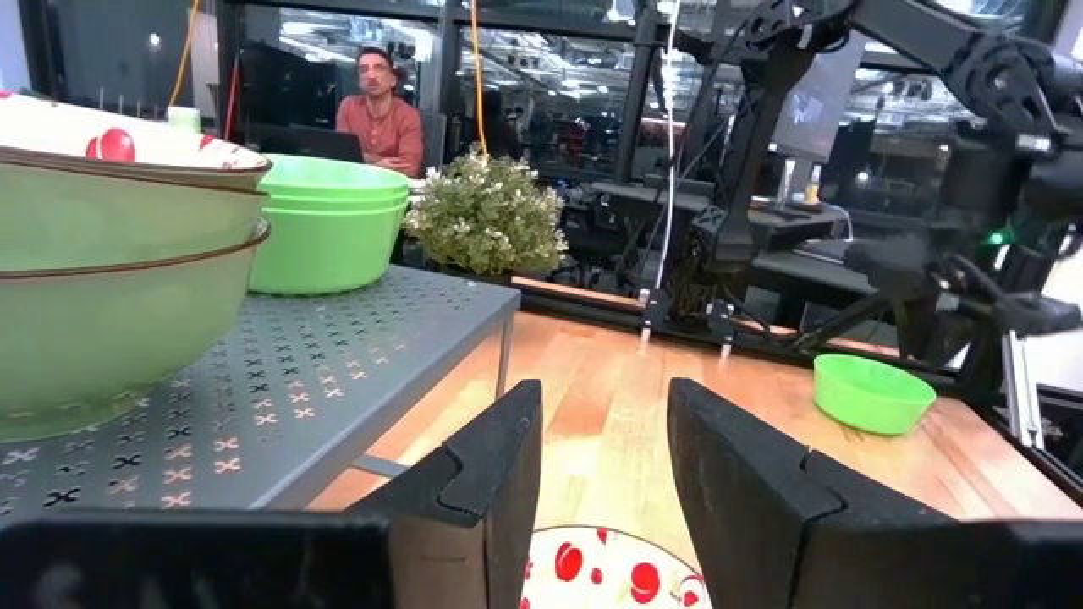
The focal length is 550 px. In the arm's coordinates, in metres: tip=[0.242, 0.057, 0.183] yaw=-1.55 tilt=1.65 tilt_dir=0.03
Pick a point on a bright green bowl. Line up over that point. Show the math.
Bright green bowl: at (325, 254)
Spot straight below the gripper: (557, 606)
Error right in the image ≈ -0.124 m
Error up in the image ≈ 0.181 m
Image right, in the arm's axes = (cos(yaw), sin(yaw)) = (cos(-1.55), sin(-1.55)) = (0.021, -1.000)
Image up, in the arm's axes = (-sin(yaw), cos(yaw)) = (1.000, 0.021)
Move = error right · image right + error up · image up = -0.124 · (0.021, -1.000) + 0.181 · (1.000, 0.021) = (0.178, 0.128) m
Target = tip + move = (0.242, 0.057) + (0.178, 0.128) = (0.420, 0.185) m
Length of the move = √(0.178² + 0.128²) = 0.219 m
Lined up to begin with (within 0.02 m)? 0.219 ≥ 0.02, so no
